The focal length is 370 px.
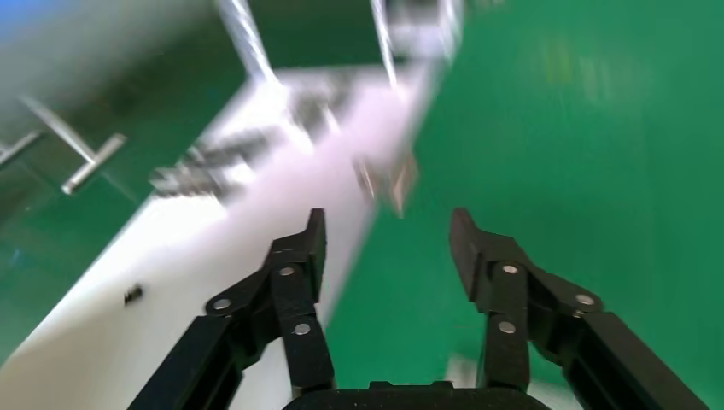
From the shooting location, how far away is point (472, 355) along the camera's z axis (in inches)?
10.02
